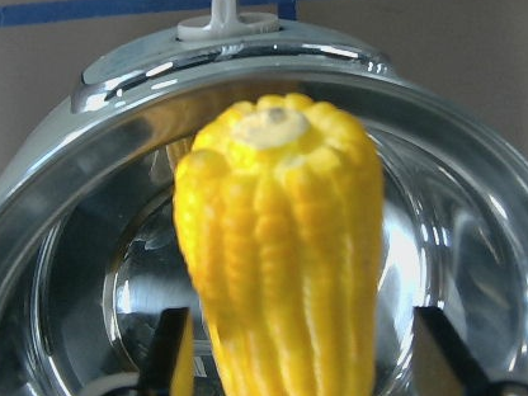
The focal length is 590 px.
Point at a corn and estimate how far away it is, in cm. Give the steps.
Position in the image: (279, 182)
Opposite edges: (187, 261), (381, 261)
Apparent size = 381 - 187 = 194 px
True size: about 5.7 cm
Depth = focal length * true size / apparent size = 590 * 5.7 / 194 = 17.3 cm
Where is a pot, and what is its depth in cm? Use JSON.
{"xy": [60, 282], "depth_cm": 26.1}
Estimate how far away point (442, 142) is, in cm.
20.2
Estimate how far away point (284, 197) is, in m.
0.16
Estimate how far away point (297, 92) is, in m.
0.19
